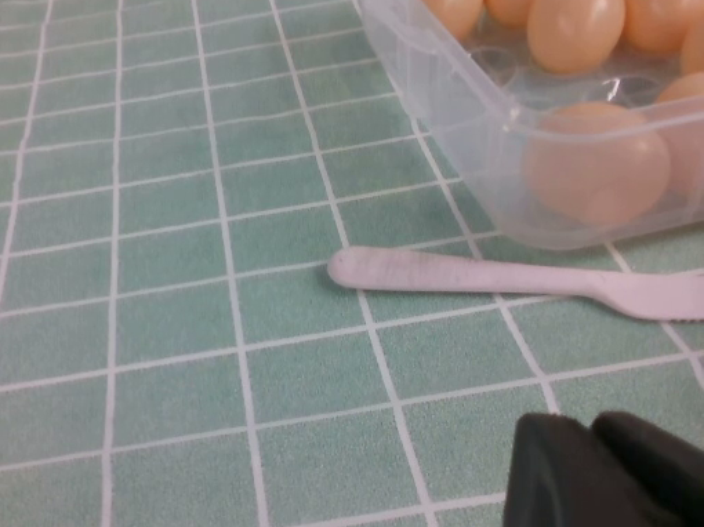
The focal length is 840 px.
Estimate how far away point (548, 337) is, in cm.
28.7
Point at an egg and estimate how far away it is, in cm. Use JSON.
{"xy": [576, 13], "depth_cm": 38.6}
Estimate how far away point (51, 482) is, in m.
0.27
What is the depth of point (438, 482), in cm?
25.1
